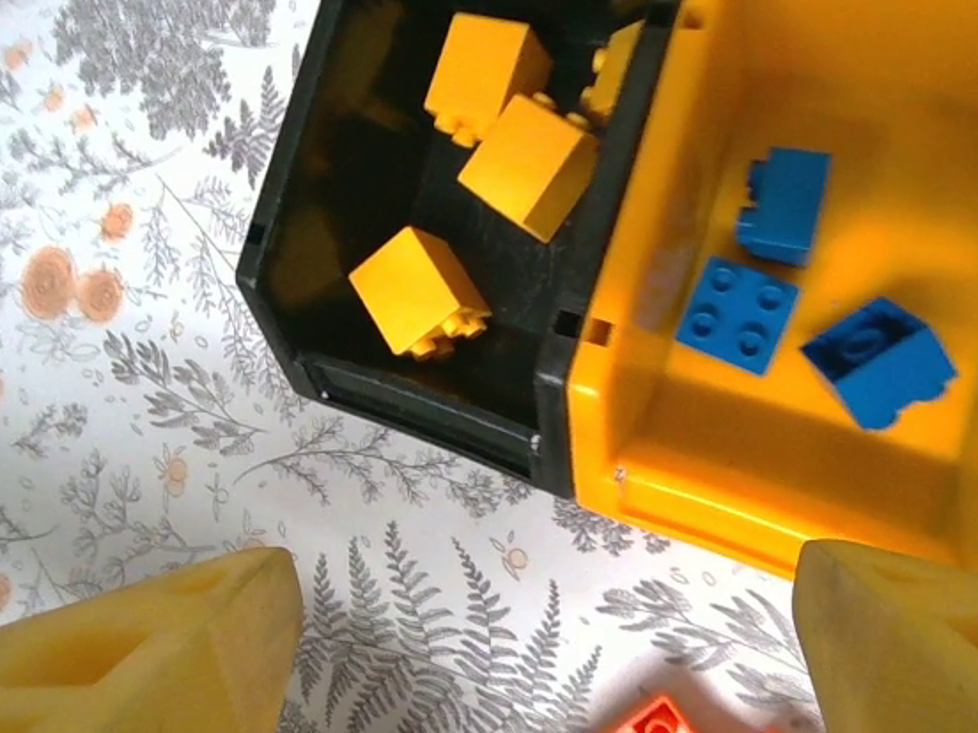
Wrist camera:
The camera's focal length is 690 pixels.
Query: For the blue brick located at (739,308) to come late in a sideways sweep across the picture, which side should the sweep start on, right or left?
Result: Left
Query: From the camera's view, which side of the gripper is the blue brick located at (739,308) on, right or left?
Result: Right
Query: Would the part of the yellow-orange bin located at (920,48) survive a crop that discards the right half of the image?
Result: No
